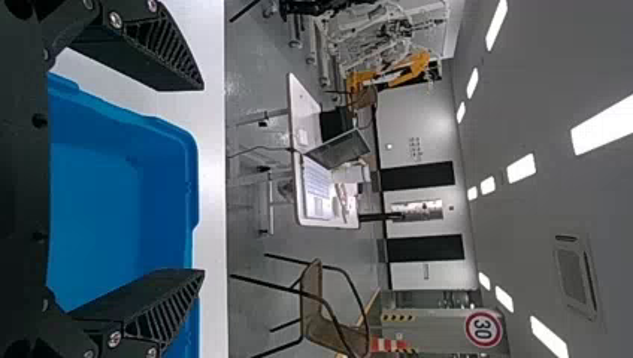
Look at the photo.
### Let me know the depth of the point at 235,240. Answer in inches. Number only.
81.1

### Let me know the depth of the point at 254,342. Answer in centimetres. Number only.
213.9

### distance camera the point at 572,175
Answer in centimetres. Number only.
343.6

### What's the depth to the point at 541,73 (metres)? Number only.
3.892

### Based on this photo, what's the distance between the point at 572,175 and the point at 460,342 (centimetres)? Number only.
518.5

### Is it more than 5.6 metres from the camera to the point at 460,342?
Yep

